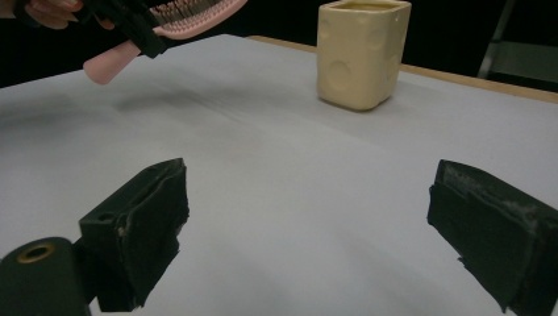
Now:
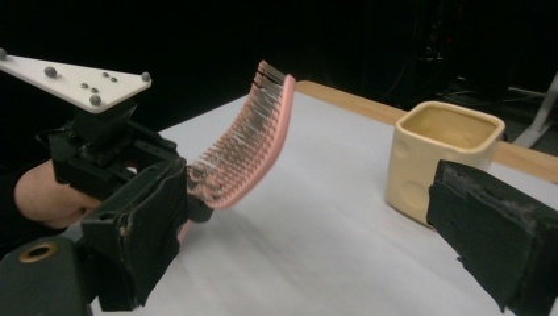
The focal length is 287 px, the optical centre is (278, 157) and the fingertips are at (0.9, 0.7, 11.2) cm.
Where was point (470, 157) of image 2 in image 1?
[380, 16]
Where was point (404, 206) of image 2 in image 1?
[331, 92]
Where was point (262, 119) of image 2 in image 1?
out of view
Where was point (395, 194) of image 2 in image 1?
[323, 81]
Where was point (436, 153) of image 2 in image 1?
[351, 22]
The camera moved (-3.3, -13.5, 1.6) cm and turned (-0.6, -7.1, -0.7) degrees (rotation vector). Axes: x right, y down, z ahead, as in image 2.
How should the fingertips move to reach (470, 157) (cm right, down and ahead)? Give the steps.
In image 1: (380, 16)
Lens distortion: small
Corrected for the turn = (380, 16) rotated by (0.6, 7.1, 0.7) degrees = (425, 6)
Disparity in y = 6 − 157 = -151 px
Pixels from centre = 6 − 157 = -151 px
Depth = (focal length × move down − pixels from centre × move ahead) ÷ disparity = (287 × (-13.5) − (-151) × 1.6) ÷ (-151) = (-3874.5 − (-241.6)) ÷ (-151) = -3632.9 ÷ (-151) = 24.1 cm
Right of the camera = (x − centre x) × depth ÷ focal length = (470 − 278) × 24.1 ÷ 287 = 16.1 cm
Down from the camera = (y − centre y) × depth ÷ focal length = (157 − 157) × 24.1 ÷ 287 = 0.0 cm
Offset = (right, down, depth) − fingertips = (16.1, 0.0, 24.1) − (0.9, 0.7, 11.2) = (15.2, -0.7, 12.9) cm
Between the fingers? no
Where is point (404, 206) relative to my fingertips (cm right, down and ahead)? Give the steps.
In image 1: (331, 92)
Lens distortion: small
Corrected for the turn = (331, 92) rotated by (0.6, 7.1, 0.7) degrees = (370, 88)
Disparity in y = 88 − 206 = -118 px
Pixels from centre = 88 − 157 = -69 px
Depth = (focal length × move down − pixels from centre × move ahead) ÷ disparity = (287 × (-13.5) − (-69) × 1.6) ÷ (-118) = (-3874.5 − (-110.4)) ÷ (-118) = -3764.1 ÷ (-118) = 31.9 cm
Right of the camera = (x − centre x) × depth ÷ focal length = (404 − 278) × 31.9 ÷ 287 = 14.0 cm
Down from the camera = (y − centre y) × depth ÷ focal length = (206 − 157) × 31.9 ÷ 287 = 5.4 cm
Offset = (right, down, depth) − fingertips = (14.0, 5.4, 31.9) − (0.9, 0.7, 11.2) = (13.1, 4.7, 20.7) cm
Between the fingers? no
